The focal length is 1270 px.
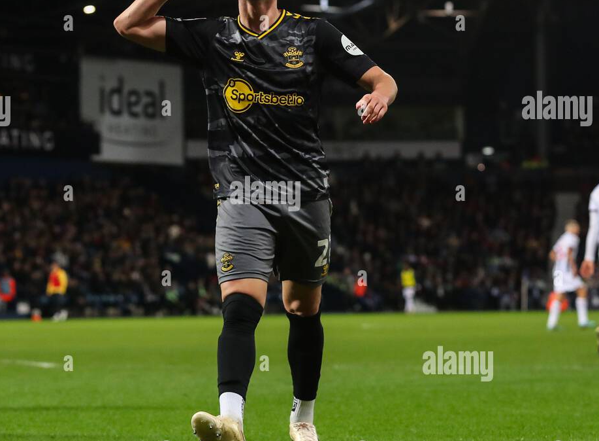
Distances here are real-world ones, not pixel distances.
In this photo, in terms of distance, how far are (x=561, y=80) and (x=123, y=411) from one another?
4729 centimetres

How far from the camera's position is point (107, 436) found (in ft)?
26.1

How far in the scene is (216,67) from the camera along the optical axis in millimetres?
6478

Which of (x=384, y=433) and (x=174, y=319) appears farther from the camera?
(x=174, y=319)

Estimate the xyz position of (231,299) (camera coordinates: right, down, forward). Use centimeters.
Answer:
(-33, 39, 622)

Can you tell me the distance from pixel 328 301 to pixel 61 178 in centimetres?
1122

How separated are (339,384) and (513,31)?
44481 mm

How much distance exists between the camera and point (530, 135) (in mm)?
53509

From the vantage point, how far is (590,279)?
44942 mm

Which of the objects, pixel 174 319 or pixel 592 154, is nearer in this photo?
pixel 174 319

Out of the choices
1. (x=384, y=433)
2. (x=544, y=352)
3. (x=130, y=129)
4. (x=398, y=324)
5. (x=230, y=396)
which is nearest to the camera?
(x=230, y=396)

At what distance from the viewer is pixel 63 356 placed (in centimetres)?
1817

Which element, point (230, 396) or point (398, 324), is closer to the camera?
point (230, 396)

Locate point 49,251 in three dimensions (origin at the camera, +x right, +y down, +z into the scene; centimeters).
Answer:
(-816, 101, 4132)

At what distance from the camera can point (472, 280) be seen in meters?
46.6

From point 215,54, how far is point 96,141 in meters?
38.5

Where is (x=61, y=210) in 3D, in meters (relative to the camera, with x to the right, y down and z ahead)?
(-8.29, -0.35, 44.07)

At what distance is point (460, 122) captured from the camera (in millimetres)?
55064

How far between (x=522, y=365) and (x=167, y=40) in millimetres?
9864

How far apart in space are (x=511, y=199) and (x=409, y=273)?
10.5 m

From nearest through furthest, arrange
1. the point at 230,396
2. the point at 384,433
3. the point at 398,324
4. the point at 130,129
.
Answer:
the point at 230,396
the point at 384,433
the point at 398,324
the point at 130,129

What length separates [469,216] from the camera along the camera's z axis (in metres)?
50.1

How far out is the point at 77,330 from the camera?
92.2ft
